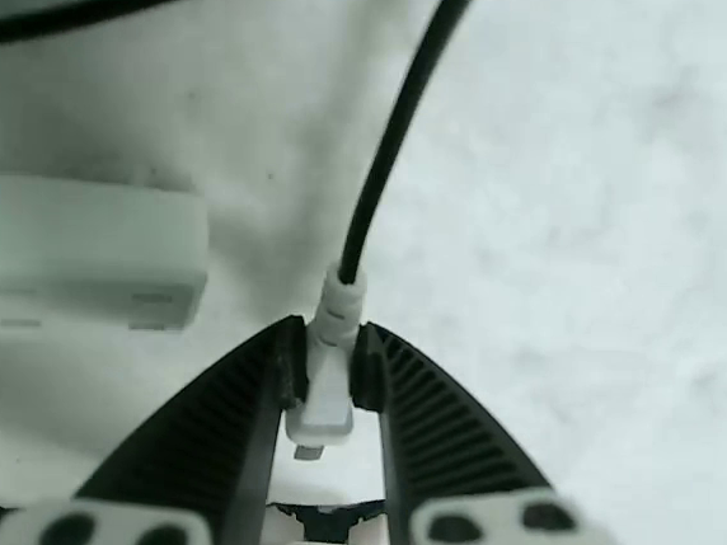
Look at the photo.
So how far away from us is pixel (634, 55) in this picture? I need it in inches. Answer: Approximately 3.5 inches.
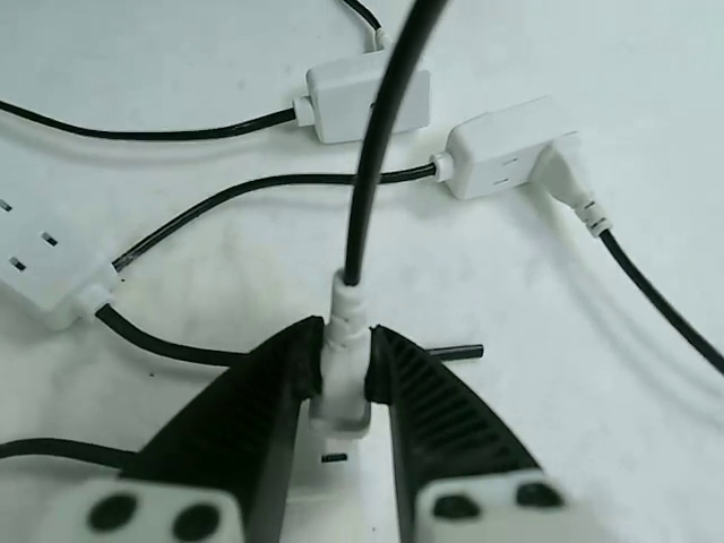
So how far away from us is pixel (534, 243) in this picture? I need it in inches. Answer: Approximately 7.9 inches.
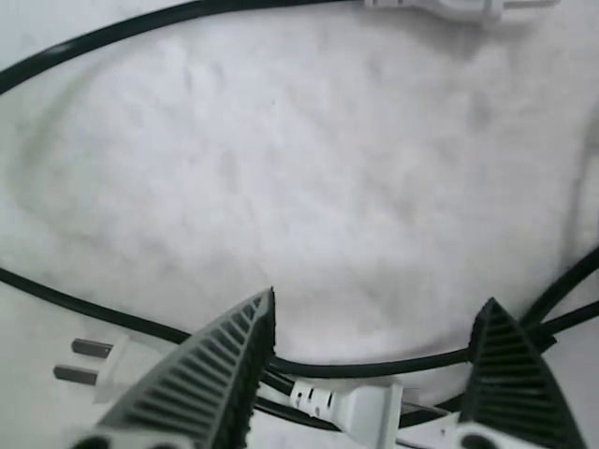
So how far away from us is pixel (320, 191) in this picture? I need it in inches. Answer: Approximately 5.5 inches.
